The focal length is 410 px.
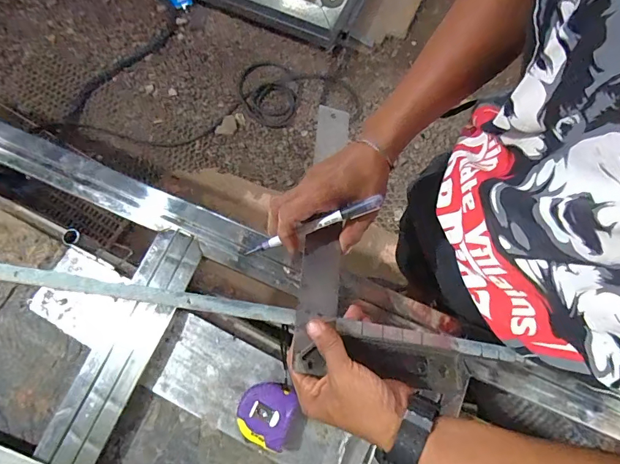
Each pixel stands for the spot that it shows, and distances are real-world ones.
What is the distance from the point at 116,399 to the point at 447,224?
0.472 metres

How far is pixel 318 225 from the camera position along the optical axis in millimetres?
434

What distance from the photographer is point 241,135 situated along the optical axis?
151.1cm

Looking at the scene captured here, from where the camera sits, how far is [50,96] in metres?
1.561

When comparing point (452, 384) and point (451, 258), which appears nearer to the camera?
point (452, 384)

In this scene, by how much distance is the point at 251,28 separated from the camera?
1623 mm

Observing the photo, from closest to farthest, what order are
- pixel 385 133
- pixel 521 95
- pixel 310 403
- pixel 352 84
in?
pixel 521 95 → pixel 310 403 → pixel 385 133 → pixel 352 84

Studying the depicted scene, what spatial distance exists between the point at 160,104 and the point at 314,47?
0.632 metres

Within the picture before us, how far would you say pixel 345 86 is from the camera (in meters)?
1.558

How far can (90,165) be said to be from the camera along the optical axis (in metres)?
0.586

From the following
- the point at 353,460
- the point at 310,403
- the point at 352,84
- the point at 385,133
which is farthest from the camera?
the point at 352,84

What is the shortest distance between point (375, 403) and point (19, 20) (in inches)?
78.69

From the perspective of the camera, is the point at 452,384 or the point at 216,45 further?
the point at 216,45

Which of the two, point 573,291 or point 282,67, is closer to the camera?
point 573,291

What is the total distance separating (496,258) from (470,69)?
18.7 centimetres

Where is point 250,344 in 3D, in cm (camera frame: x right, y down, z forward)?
(-8.3, 15.6, 56.7)

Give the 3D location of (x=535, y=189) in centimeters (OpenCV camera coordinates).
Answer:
(17.4, -3.3, 31.2)

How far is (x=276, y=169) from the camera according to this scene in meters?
1.484

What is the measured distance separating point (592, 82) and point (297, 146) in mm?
1328

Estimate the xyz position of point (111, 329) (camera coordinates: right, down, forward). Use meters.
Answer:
(-0.270, 0.133, 0.560)

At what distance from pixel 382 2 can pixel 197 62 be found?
2.504 feet

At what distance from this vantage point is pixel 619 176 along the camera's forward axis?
9.05 inches

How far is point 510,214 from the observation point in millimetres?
311
